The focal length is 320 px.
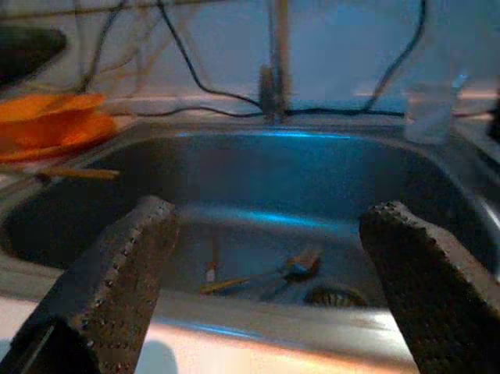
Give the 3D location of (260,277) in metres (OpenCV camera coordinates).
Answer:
(0.017, 0.141, 0.461)

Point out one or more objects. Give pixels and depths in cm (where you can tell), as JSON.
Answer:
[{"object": "clear cup", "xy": [429, 114]}, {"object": "drain", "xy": [332, 296], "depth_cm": 42.8}]

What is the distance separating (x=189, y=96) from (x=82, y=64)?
8.90 inches

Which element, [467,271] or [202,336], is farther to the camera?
[202,336]

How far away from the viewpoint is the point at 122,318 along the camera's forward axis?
0.07 metres

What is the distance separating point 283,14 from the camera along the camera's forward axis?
49.1cm

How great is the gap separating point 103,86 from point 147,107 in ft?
0.33

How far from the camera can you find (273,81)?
1.603 ft

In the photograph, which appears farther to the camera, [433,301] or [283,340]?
[283,340]

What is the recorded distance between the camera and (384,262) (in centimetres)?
8.9

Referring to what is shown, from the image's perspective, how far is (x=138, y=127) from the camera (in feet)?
1.88

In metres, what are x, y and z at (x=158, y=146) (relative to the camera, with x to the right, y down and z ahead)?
(-0.154, -0.060, 0.533)

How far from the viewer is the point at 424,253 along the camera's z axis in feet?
0.24

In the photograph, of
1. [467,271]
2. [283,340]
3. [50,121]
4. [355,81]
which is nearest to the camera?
[467,271]

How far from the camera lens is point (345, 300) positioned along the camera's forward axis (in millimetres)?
421

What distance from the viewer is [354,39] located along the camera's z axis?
49.5cm

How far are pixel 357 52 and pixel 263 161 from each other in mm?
233

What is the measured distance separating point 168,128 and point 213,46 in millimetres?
162
